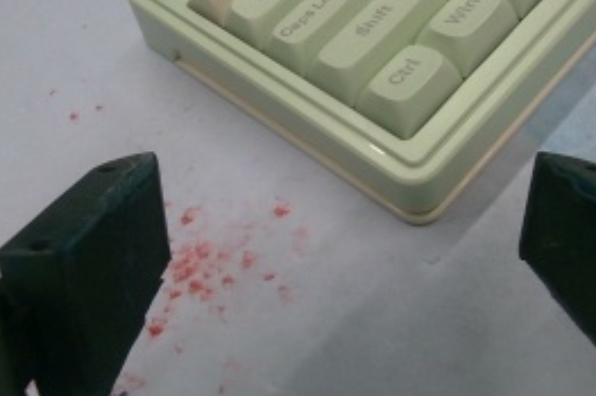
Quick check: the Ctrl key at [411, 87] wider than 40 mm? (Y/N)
N
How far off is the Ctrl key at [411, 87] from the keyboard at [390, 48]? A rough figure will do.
17 mm
